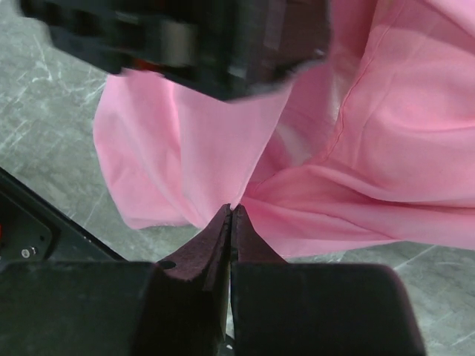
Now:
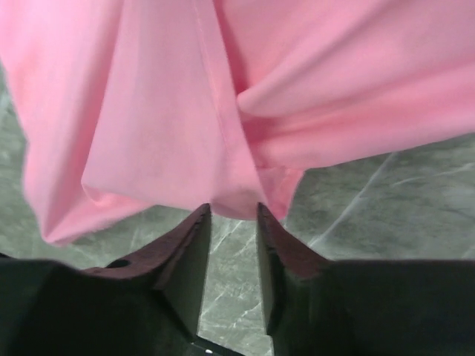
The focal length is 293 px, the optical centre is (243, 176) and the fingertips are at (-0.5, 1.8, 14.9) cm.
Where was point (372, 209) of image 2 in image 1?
[413, 276]
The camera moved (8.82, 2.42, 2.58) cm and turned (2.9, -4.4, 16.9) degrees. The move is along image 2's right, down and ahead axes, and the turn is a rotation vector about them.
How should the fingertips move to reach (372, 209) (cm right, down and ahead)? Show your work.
Match in image 1: (413, 276)
Lens distortion: small
Corrected for the turn = (413, 276) rotated by (-2.9, 4.4, -16.9) degrees = (473, 237)
Disparity in x = 473 − 372 = 101 px
Pixels from centre = 473 − 243 = 230 px
Depth = (focal length × move right − pixels from centre × move ahead) ÷ disparity = (293 × 8.82 − 230 × 2.58) ÷ 101 = (2584.26 − 593.4) ÷ 101 = 1990.86 ÷ 101 = 19.7 cm
Right of the camera = (x − centre x) × depth ÷ focal length = (372 − 243) × 19.7 ÷ 293 = 8.7 cm
Down from the camera = (y − centre y) × depth ÷ focal length = (209 − 176) × 19.7 ÷ 293 = 2.2 cm
Offset = (right, down, depth) − fingertips = (8.7, 2.2, 19.7) − (-0.5, 1.8, 14.9) = (9.2, 0.4, 4.8) cm
Would closing now pinch that exact spot? no
